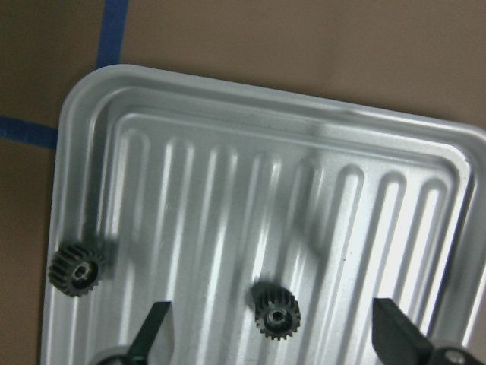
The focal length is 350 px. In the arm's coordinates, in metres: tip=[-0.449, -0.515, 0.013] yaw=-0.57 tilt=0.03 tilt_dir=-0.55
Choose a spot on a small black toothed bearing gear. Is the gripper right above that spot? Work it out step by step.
Small black toothed bearing gear: pixel (77, 268)
Going straight down, the gripper lands at: (269, 303)
Error right in the picture ≈ -0.087 m
Error up in the picture ≈ 0.021 m
Picture right, in the arm's axes = (cos(yaw), sin(yaw)) = (cos(-0.57), sin(-0.57)) = (0.842, -0.540)
Picture up, in the arm's axes = (-sin(yaw), cos(yaw)) = (0.540, 0.842)
Move = error right * picture right + error up * picture up = -0.087 * (0.842, -0.540) + 0.021 * (0.540, 0.842) = (-0.062, 0.065) m
New position = tip + move = (-0.449, -0.515) + (-0.062, 0.065) = (-0.511, -0.450) m
Length of the move = sqrt((-0.062)^2 + 0.065^2) = 0.090 m
Lined up (within 0.02 m)? 0.090 >= 0.02, so no
